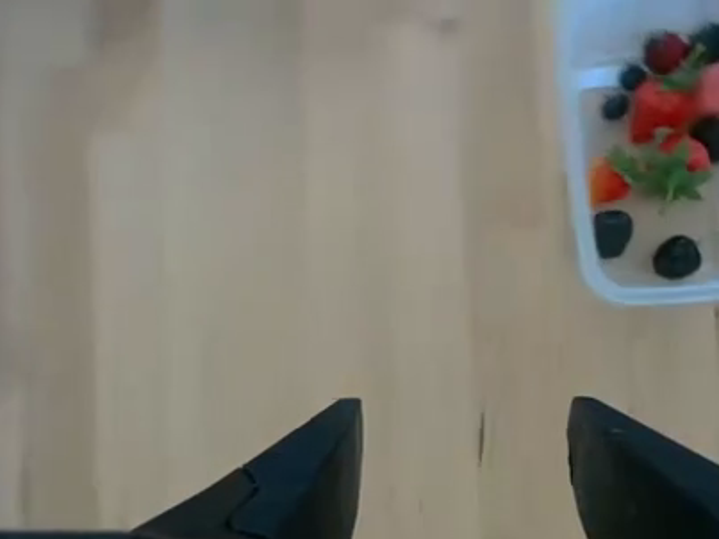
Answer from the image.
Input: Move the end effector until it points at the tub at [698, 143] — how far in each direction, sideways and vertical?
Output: 15.6 centimeters to the right; 4.2 centimeters up.
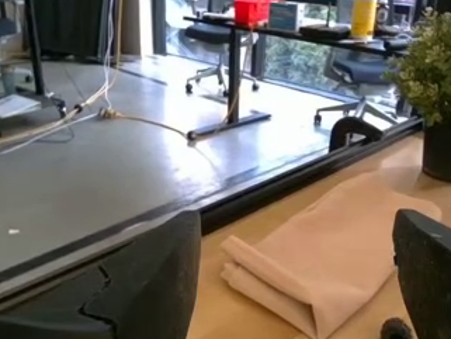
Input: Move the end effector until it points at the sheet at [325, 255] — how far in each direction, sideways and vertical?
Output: 4.9 centimeters to the right; 17.1 centimeters down.
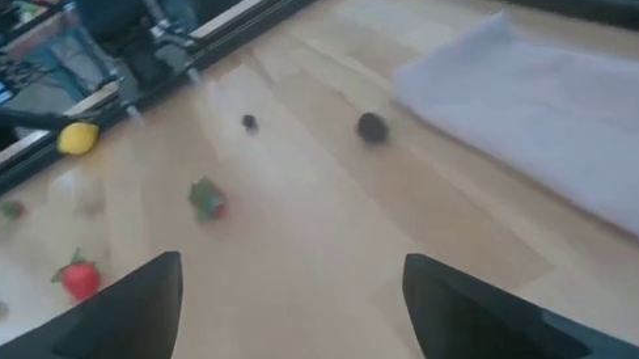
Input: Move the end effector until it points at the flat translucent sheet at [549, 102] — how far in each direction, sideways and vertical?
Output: 20.3 centimeters to the right; 1.9 centimeters up.
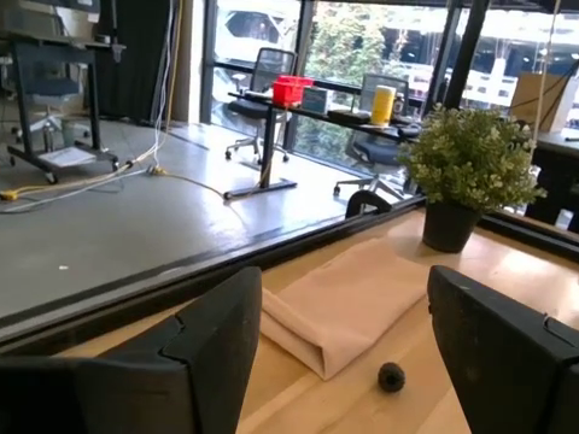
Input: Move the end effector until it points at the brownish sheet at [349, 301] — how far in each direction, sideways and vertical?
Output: 3.8 centimeters to the right; 17.4 centimeters down.
